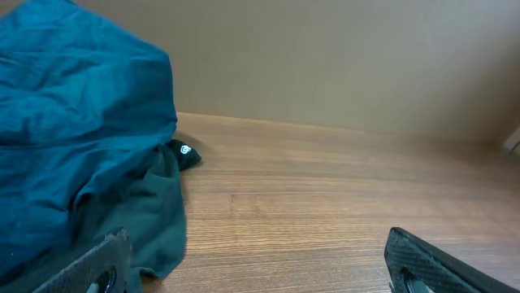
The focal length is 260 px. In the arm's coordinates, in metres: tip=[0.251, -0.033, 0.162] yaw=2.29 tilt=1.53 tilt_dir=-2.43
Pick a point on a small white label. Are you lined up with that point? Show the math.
Small white label: pixel (184, 149)
Where the gripper would land if lowered straight down: below the image
Error right in the image ~ -0.093 m
Error up in the image ~ 0.309 m
Image right, in the arm's axes = (cos(yaw), sin(yaw)) = (cos(2.29), sin(2.29)) = (-0.659, 0.752)
Image up, in the arm's axes = (-sin(yaw), cos(yaw)) = (-0.752, -0.659)
Move = error right * image right + error up * image up = -0.093 * (-0.659, 0.752) + 0.309 * (-0.752, -0.659) = (-0.171, -0.274) m
Target = tip + move = (0.251, -0.033) + (-0.171, -0.274) = (0.080, -0.307) m
Length of the move = sqrt((-0.171)**2 + (-0.274)**2) = 0.323 m
Lined up (within 0.02 m)? 0.323 >= 0.02, so no
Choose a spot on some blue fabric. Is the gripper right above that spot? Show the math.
Blue fabric: pixel (87, 110)
Where the gripper would land if lowered straight down: below the image
Error right in the image ~ -0.180 m
Error up in the image ~ 0.203 m
Image right, in the arm's axes = (cos(yaw), sin(yaw)) = (cos(2.29), sin(2.29)) = (-0.659, 0.752)
Image up, in the arm's axes = (-sin(yaw), cos(yaw)) = (-0.752, -0.659)
Move = error right * image right + error up * image up = -0.180 * (-0.659, 0.752) + 0.203 * (-0.752, -0.659) = (-0.034, -0.269) m
Target = tip + move = (0.251, -0.033) + (-0.034, -0.269) = (0.217, -0.302) m
Length of the move = sqrt((-0.034)**2 + (-0.269)**2) = 0.271 m
Lined up (within 0.02 m)? 0.271 >= 0.02, so no
